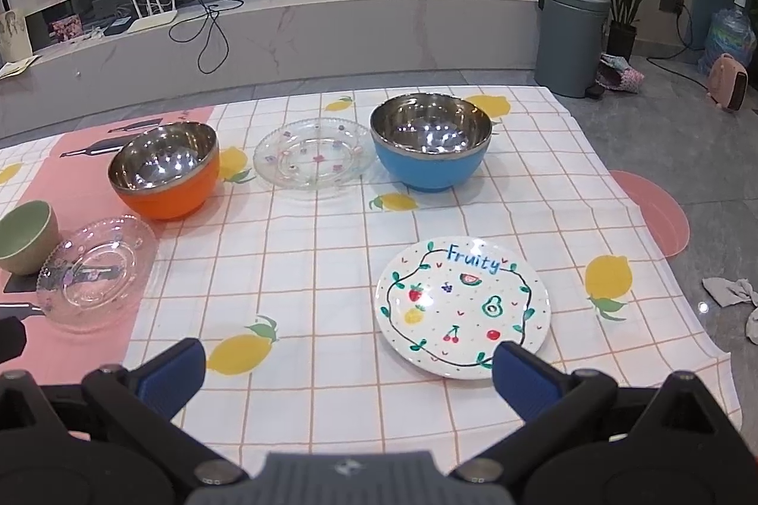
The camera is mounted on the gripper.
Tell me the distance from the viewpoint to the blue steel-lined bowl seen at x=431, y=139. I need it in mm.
488 millimeters, roughly.

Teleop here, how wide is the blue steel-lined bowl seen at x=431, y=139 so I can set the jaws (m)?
Approximately 0.115 meters.

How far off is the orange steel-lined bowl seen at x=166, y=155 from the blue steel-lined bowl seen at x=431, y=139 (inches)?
About 12.1 inches.

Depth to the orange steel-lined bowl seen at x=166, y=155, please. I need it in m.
0.487 meters from the camera.

